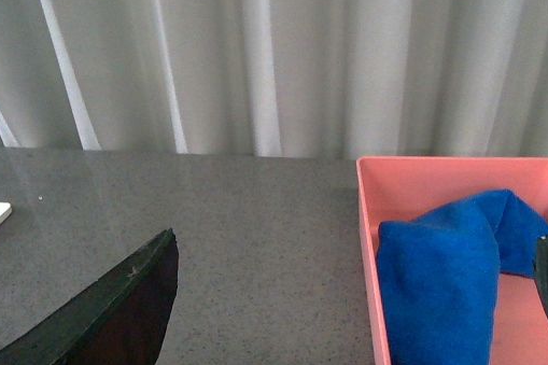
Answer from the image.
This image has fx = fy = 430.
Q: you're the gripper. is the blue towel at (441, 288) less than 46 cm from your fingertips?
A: yes
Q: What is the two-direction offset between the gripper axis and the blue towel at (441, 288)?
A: 10.6 cm to the right and 23.0 cm down
